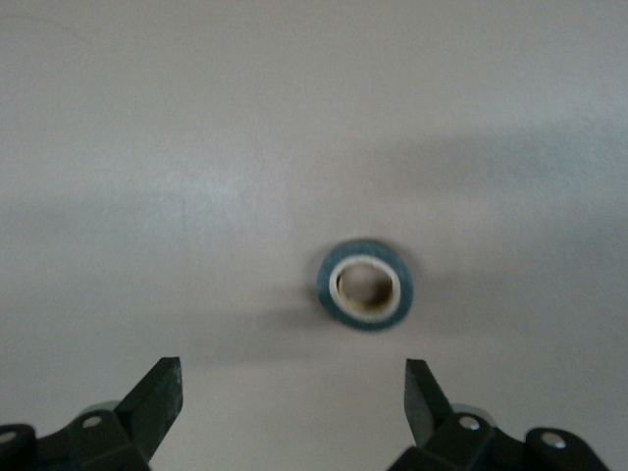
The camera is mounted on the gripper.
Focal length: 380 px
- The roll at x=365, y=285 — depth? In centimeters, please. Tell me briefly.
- The depth of the roll at x=365, y=285 is 22.1 cm.
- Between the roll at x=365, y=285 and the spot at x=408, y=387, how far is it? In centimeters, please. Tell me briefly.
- Taking depth into account, the spot at x=408, y=387 and the roll at x=365, y=285 are 8.3 cm apart.
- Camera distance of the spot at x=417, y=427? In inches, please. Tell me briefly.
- The distance from the camera to the spot at x=417, y=427 is 5.2 in.
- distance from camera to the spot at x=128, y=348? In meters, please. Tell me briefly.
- The range from the camera to the spot at x=128, y=348 is 0.246 m.
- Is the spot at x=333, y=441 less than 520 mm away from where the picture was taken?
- yes
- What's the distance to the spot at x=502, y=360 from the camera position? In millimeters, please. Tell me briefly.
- Looking through the camera, the spot at x=502, y=360 is about 220 mm away.
